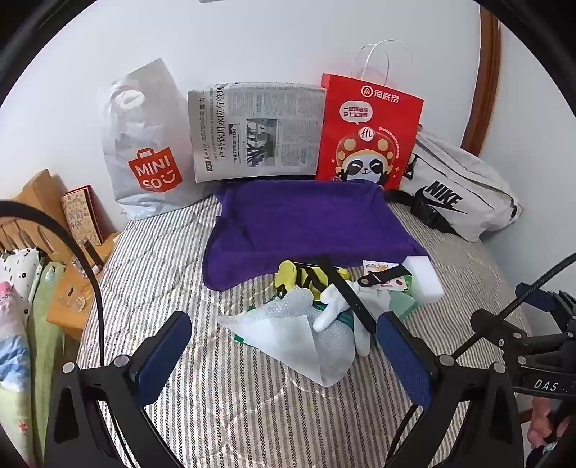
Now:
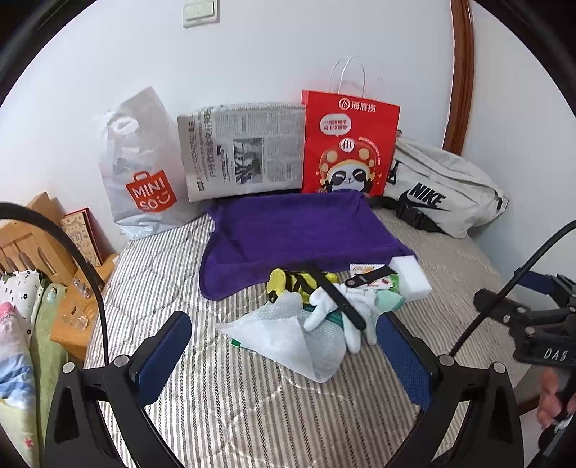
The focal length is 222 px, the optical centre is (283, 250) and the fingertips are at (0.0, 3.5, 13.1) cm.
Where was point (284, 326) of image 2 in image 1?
[292, 324]
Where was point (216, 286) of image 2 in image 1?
[220, 276]
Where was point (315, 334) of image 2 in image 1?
[325, 335]
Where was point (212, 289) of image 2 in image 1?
[216, 279]
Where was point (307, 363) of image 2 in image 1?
[314, 365]
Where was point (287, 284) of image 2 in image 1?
[297, 279]
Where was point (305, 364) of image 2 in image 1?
[312, 366]
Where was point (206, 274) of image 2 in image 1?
[210, 261]
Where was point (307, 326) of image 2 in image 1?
[317, 326]
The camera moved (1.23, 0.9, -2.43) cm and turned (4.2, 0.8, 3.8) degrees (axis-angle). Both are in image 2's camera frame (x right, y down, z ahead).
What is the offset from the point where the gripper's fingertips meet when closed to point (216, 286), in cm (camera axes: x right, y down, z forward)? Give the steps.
Match in image 1: (220, 276)
Lens distortion: too large to triangulate
Depth: about 32.5 cm
Right of the camera: about -10.3 cm
Down from the camera: about 5.6 cm
From the fingertips = (right, down, depth) - fingertips = (-10.3, 5.6, 32.5) - (0.0, 3.5, 13.1) = (-10.3, 2.1, 19.4) cm
Would the fingertips close on that exact spot? no
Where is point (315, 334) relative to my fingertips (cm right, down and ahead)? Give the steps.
Match in image 1: (325, 335)
Lens distortion: small
With the camera's turn undone = (325, 335) rotated by (-4.2, -0.8, -3.8) degrees = (329, 351)
Shift in y = 351 - 334 = 17 px
Pixels from centre = 351 - 250 = 101 px
Depth = (focal length * move down - pixels from centre * move ahead) / shift = (222 * 0.9 - 101 * (-2.43)) / 17 = (199.8 - (-245.43)) / 17 = 445.23 / 17 = 26.2 cm
Right of the camera: about 4.0 cm
Down from the camera: about 10.6 cm
From the fingertips = (right, down, depth) - fingertips = (4.0, 10.6, 26.2) - (0.0, 3.5, 13.1) = (4.0, 7.1, 13.1) cm
Would the fingertips close on that exact spot? no
